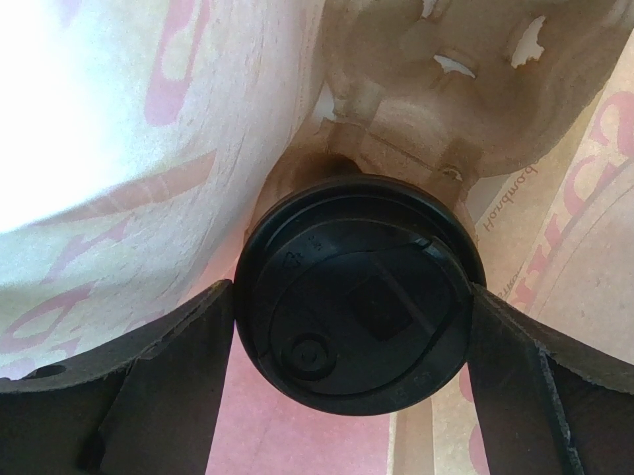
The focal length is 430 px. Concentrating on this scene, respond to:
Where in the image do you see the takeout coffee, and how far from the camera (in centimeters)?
[352,282], 13.2 centimeters

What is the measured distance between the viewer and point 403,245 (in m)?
0.126

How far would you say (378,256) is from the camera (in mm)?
128

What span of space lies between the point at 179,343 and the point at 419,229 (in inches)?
2.85

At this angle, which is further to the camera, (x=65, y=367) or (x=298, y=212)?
(x=298, y=212)

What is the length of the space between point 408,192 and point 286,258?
0.138 feet

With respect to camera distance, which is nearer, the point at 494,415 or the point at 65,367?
the point at 65,367

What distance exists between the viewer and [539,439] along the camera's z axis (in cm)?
8.5

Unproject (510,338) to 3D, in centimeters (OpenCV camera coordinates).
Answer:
(4.7, 2.5, 10.0)

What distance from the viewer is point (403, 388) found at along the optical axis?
14.1 centimetres

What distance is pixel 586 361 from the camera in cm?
7.8

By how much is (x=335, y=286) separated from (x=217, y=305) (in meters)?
0.036

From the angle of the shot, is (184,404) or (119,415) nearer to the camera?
(119,415)

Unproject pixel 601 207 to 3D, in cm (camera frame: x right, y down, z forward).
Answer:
(13.2, -1.4, 18.7)

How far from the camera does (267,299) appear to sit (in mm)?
134

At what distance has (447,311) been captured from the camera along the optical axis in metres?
0.132

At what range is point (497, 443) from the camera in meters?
0.109

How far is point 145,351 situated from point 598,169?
193mm
